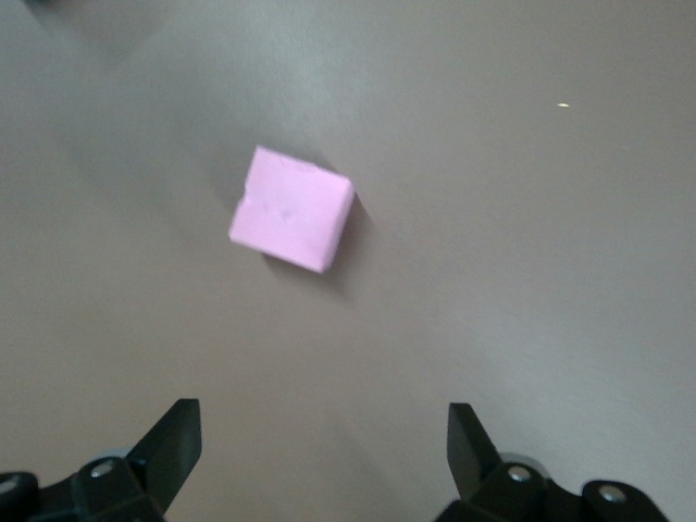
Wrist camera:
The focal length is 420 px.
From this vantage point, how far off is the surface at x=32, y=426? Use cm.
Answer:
34.8
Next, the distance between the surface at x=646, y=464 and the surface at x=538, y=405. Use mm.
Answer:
91
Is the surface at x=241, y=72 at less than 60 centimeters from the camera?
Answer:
yes
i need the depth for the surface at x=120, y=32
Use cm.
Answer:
32.2
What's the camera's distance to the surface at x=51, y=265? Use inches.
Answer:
13.3
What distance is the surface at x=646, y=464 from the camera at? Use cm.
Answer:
31.2
